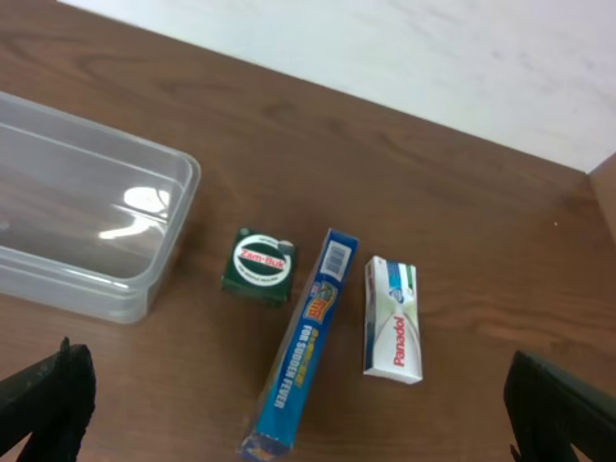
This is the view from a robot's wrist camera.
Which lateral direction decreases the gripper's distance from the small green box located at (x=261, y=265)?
Left.
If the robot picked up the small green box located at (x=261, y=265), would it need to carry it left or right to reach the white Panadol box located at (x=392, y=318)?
Right.
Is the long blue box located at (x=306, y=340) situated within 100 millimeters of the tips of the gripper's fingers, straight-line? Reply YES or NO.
NO.
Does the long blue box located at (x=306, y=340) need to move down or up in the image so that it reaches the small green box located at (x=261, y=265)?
Up.
